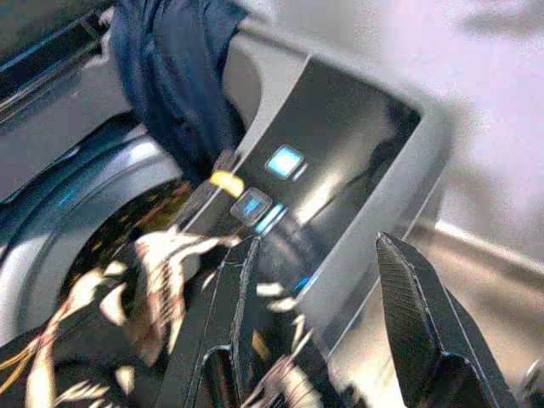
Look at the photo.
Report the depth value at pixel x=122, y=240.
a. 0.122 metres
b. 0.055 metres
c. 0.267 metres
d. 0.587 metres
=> d.
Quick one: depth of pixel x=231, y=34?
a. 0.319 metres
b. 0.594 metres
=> a.
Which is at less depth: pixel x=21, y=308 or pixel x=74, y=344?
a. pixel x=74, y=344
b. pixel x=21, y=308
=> a.
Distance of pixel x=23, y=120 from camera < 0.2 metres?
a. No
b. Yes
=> a.
